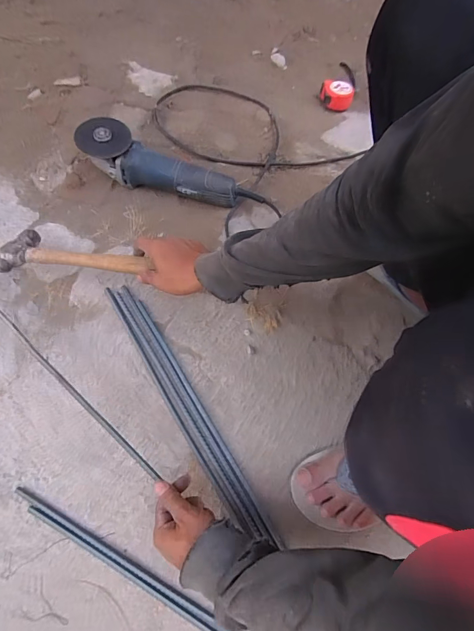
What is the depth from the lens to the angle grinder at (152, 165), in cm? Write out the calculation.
Opposite edges: (76, 128), (231, 206)
Real size parallel to the image plane ≈ 32.3 cm
Size in pixels = √((231 − 76)² + (206 − 128)²) = 174 px
Focal length ≈ 370 px
Distance = focal length × real size / size in pixels = 370 × 32.3 / 174 = 68.7 cm
